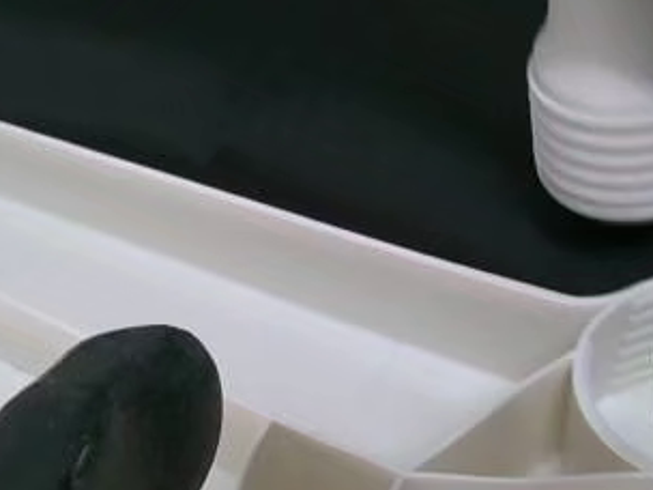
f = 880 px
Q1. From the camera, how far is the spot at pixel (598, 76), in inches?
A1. 7.8

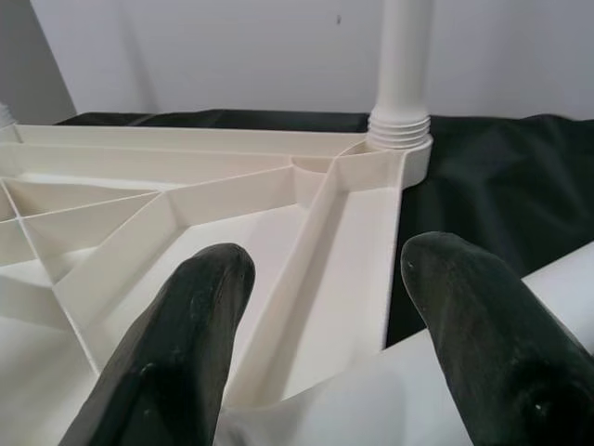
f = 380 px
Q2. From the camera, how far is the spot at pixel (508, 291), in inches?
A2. 2.6

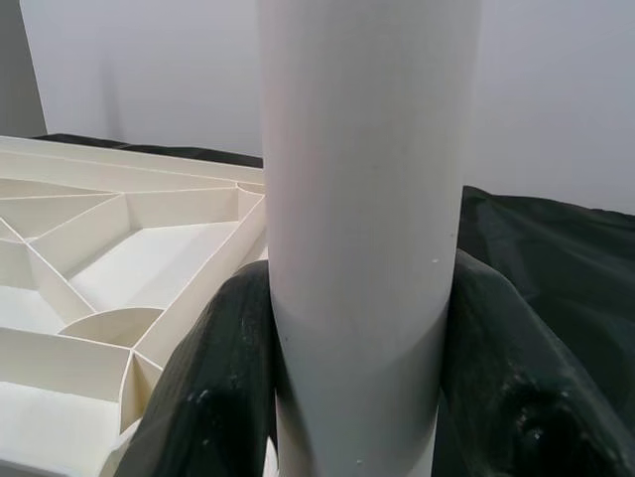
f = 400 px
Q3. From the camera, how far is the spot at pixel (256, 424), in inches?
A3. 2.4

